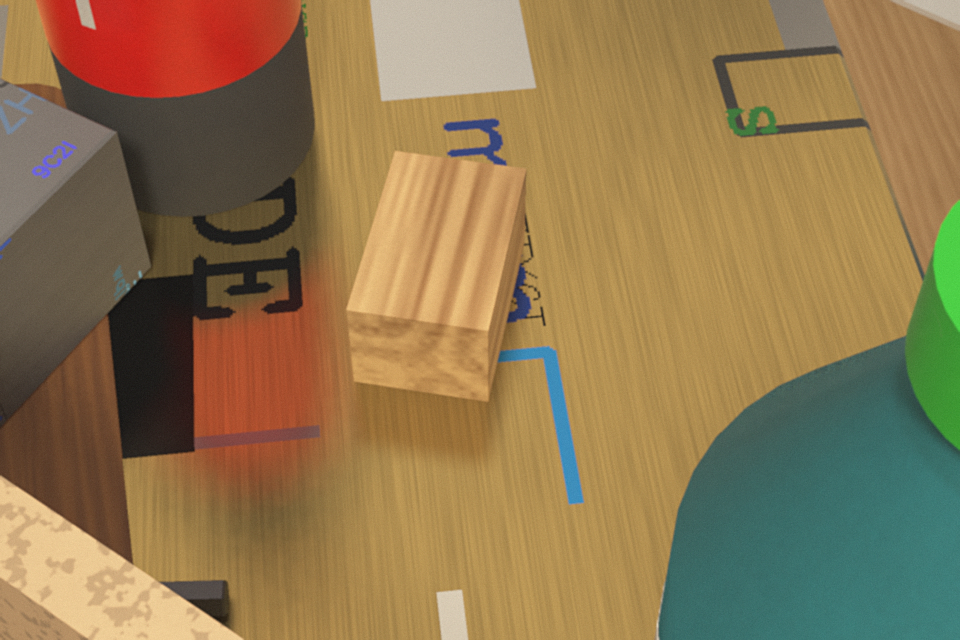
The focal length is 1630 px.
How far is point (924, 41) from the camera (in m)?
1.633
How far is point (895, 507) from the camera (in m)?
0.162
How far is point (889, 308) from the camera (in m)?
0.378
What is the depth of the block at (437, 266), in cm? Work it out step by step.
Real size ≈ 5.4 cm
Edges: (409, 389), (462, 160)
Size in the image = √((462 - 409)² + (389 - 160)²) = 235 px
Distance = focal length × real size / size in the image = 1630 × 5.4 / 235 = 37.5 cm
